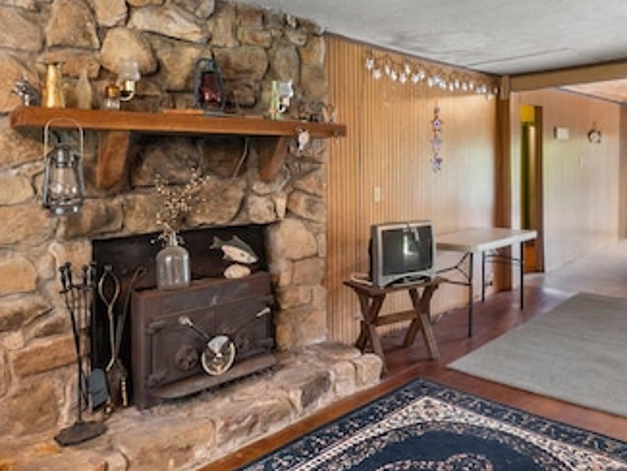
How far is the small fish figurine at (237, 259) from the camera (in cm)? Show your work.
Edge pixels: (210, 248), (251, 248)
Real size ≈ 23.7 cm
Apparent size = 251 - 210 = 41 px
Focal length ≈ 550 px
Distance from the camera = focal length × real size / apparent size = 550 × 23.7 / 41 = 317.9 cm
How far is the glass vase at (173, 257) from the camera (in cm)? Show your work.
Edge pixels: (173, 232), (173, 289)
Real size ≈ 28.9 cm
Apparent size = 289 - 232 = 57 px
Distance from the camera = focal length × real size / apparent size = 550 × 28.9 / 57 = 278.9 cm
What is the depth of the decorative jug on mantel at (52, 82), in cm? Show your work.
Edge pixels: (54, 61), (54, 108)
Real size ≈ 20.2 cm
Apparent size = 108 - 61 = 47 px
Distance from the camera = focal length × real size / apparent size = 550 × 20.2 / 47 = 236.4 cm
